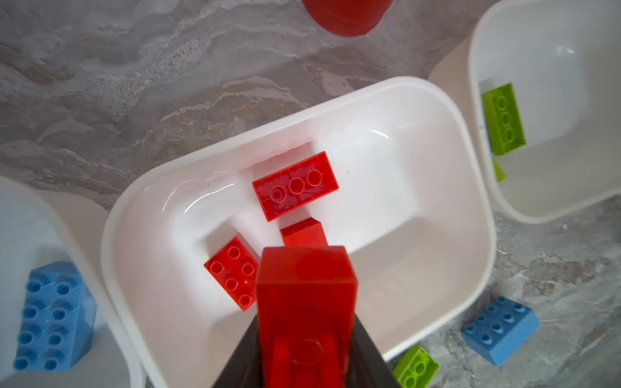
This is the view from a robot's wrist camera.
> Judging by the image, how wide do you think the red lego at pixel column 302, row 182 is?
Roughly 31 millimetres.
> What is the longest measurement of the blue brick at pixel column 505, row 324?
About 65 millimetres, I think.
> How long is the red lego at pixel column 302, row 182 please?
Around 62 millimetres, longest side.
